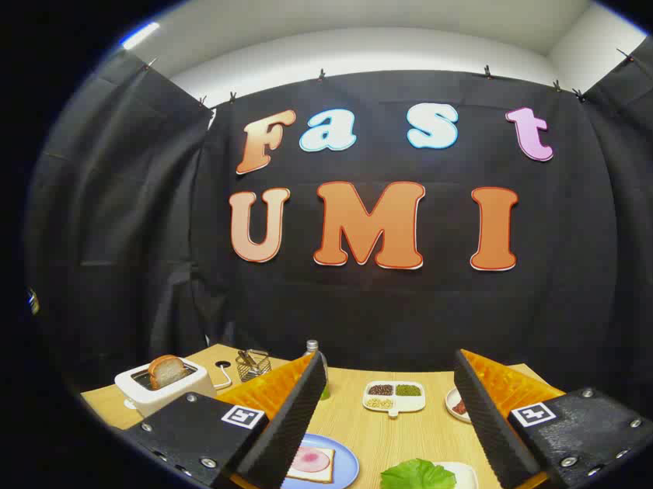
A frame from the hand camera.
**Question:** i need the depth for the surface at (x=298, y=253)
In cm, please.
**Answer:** roughly 92.0 centimeters

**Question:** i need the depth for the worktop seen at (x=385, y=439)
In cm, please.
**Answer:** roughly 35.9 centimeters

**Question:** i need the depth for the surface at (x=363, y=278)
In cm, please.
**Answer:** roughly 82.0 centimeters

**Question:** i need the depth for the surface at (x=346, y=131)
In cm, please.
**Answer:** roughly 88.9 centimeters

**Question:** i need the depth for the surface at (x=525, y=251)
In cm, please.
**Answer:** roughly 63.2 centimeters

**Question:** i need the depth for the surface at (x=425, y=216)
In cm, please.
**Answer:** roughly 75.5 centimeters

